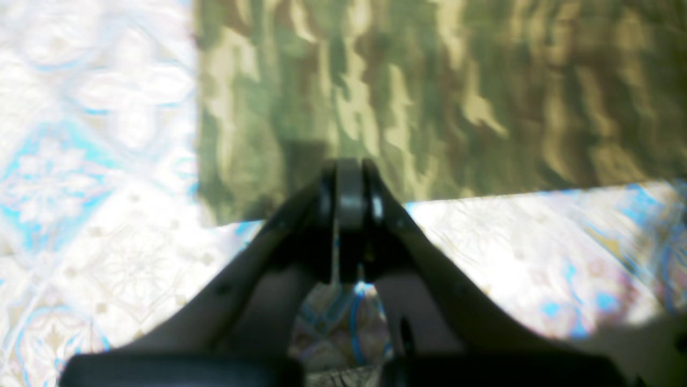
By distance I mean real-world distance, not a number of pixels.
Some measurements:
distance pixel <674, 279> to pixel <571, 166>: 112 mm.
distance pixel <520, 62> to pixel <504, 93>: 28 mm.
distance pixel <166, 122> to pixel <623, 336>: 355 mm.
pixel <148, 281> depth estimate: 196 mm.
